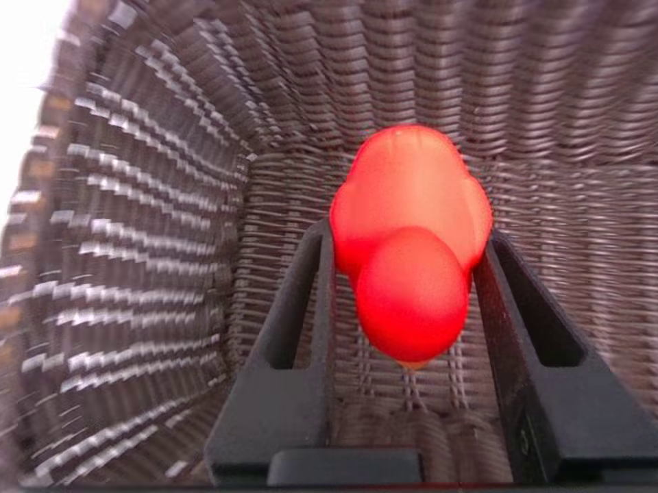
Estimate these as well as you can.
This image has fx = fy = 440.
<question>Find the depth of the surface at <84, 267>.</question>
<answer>Depth: 0.156 m.</answer>
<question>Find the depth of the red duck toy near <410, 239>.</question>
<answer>Depth: 0.098 m.</answer>
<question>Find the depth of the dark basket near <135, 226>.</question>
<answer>Depth: 0.176 m.</answer>
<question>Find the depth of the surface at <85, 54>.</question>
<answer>Depth: 0.153 m.</answer>
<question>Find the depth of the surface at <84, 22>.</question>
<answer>Depth: 0.151 m.</answer>
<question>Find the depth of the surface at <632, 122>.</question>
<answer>Depth: 0.179 m.</answer>
